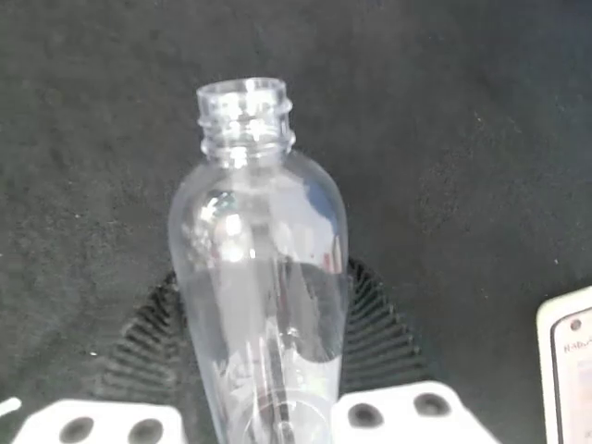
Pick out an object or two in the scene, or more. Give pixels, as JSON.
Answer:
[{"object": "bottle", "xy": [254, 278]}]

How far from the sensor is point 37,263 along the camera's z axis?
14.8 cm

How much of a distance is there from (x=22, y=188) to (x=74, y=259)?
1.15 inches

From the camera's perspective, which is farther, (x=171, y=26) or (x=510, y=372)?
(x=510, y=372)

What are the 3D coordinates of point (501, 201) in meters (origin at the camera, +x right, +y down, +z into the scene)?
(0.084, -0.006, 0.169)

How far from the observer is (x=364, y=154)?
0.156 m

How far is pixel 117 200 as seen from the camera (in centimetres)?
14.7

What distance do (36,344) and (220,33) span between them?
0.423 feet

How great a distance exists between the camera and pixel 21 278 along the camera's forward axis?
0.149m

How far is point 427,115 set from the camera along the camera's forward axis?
15.7 cm

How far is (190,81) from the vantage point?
0.143 meters

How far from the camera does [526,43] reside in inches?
6.17

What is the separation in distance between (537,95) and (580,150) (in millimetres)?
30

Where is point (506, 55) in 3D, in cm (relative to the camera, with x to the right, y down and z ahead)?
(8.0, -6.0, 15.6)

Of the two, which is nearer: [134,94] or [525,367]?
[134,94]

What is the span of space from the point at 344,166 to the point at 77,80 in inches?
3.75

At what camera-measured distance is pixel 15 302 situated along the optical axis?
0.492ft

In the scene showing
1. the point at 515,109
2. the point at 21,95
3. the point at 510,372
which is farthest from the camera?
the point at 510,372
